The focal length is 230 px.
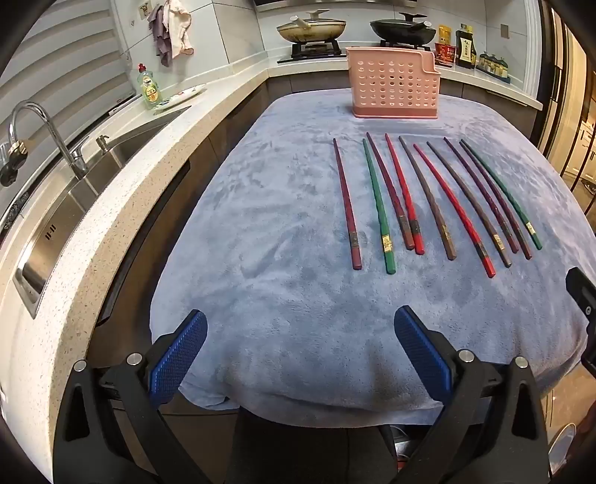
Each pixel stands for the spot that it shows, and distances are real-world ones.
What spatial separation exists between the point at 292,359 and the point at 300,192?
189mm

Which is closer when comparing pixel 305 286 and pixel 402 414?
pixel 402 414

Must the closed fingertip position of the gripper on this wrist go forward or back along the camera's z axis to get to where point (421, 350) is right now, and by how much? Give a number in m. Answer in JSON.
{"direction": "back", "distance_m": 0.053}

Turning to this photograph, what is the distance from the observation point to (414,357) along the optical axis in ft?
0.279

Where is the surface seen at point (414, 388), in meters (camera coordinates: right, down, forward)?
(0.084, 0.106, 0.126)

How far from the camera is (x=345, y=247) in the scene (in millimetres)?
214

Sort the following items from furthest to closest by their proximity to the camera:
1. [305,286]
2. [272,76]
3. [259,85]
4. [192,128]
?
1. [272,76]
2. [259,85]
3. [192,128]
4. [305,286]

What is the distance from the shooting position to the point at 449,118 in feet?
1.189

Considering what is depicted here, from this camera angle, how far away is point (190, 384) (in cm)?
16.7

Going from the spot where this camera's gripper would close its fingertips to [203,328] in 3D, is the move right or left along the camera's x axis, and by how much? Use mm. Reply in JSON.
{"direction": "left", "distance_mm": 49}

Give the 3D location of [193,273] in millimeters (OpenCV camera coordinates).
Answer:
(-112, 34, 226)

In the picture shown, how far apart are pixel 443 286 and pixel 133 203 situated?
1.150 ft

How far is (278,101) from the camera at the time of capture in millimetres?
548

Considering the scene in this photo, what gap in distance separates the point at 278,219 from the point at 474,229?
217mm

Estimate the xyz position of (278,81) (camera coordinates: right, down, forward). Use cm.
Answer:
(-7.9, -61.5, 72.2)

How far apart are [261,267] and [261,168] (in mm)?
172

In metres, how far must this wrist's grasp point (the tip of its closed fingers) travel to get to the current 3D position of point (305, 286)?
0.066

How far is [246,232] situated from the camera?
0.248 meters

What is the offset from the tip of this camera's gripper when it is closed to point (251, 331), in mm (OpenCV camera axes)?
(-39, 39, 47)

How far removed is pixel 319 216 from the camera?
0.800 ft

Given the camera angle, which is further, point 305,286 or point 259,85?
point 259,85

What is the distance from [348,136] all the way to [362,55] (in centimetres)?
16.2

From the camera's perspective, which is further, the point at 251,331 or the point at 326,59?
the point at 326,59

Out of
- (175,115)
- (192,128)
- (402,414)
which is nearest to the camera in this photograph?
(402,414)

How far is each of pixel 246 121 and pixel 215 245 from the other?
0.481 meters

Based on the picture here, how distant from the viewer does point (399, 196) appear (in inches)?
9.58

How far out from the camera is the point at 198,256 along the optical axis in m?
0.239
